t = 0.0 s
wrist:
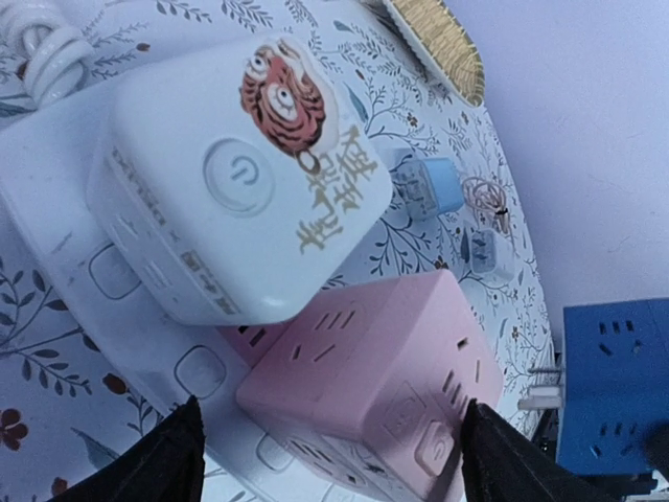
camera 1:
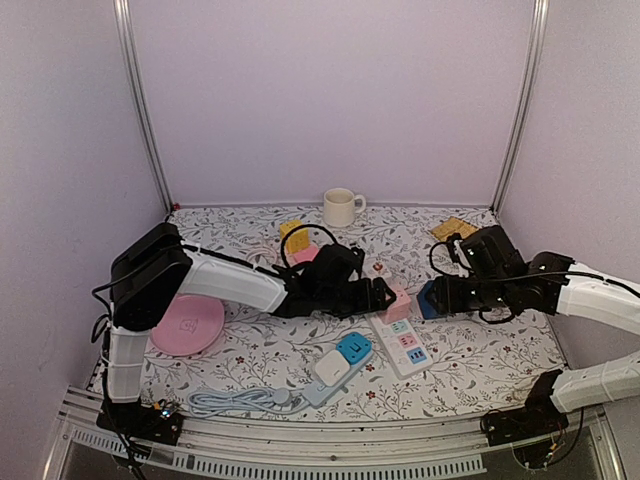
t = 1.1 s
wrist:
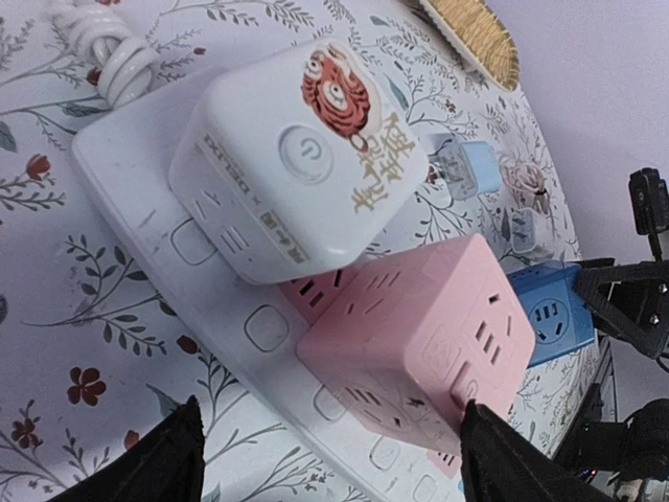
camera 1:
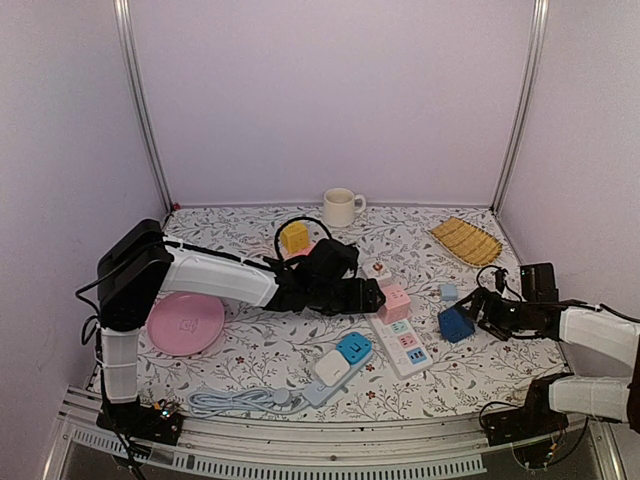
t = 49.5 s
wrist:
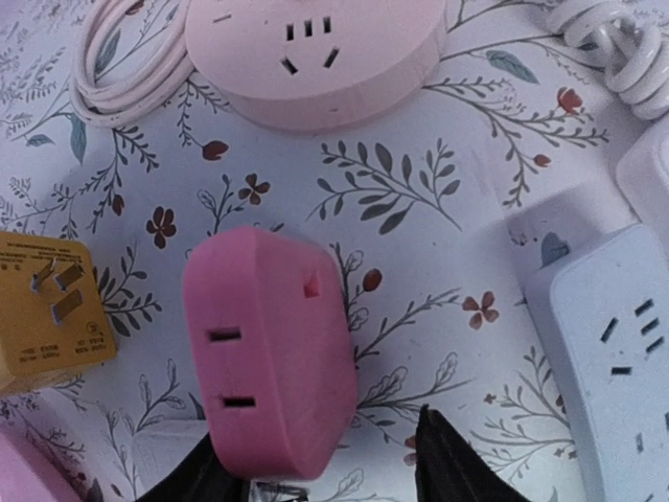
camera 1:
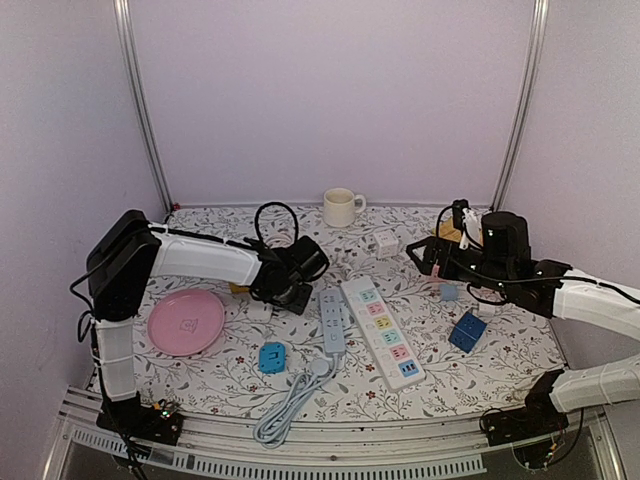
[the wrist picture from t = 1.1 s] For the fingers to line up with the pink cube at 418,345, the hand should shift 0.9 in to the right.
